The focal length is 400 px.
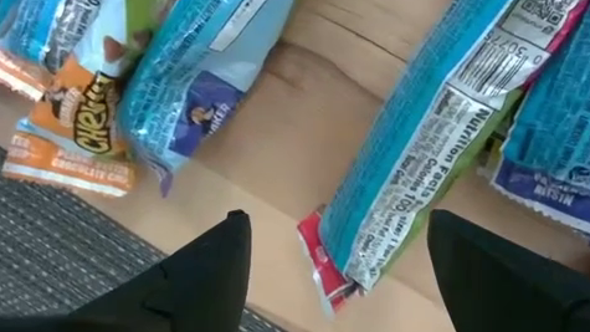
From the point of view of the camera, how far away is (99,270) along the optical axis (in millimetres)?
184

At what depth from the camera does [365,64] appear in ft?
0.43

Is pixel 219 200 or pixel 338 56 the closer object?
pixel 338 56

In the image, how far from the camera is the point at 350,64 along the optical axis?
0.440ft

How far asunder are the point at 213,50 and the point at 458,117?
0.07 m

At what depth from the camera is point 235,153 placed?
15.3cm

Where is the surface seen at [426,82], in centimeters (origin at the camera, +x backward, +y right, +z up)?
(-10.8, 3.5, 2.2)

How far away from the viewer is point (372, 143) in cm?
12.1

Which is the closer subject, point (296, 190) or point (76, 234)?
point (296, 190)

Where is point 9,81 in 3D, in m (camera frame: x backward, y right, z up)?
(-0.151, -0.104, 0.031)

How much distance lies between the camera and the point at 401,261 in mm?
143

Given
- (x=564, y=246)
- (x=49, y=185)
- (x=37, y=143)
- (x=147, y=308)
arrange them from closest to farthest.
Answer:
(x=147, y=308) → (x=564, y=246) → (x=37, y=143) → (x=49, y=185)

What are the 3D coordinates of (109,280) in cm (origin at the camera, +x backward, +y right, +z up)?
(-18.3, -8.2, -5.1)

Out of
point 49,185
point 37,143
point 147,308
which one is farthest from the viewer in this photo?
point 49,185

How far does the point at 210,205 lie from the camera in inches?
6.34

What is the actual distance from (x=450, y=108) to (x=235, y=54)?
2.58 inches

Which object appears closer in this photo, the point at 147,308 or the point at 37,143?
the point at 147,308

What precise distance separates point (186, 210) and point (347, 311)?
0.07m

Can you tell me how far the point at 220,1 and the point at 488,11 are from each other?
0.239 feet

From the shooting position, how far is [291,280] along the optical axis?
0.16 m

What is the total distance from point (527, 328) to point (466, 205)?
70 mm

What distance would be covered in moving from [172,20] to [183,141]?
38 millimetres

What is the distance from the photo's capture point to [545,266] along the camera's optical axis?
0.239 feet
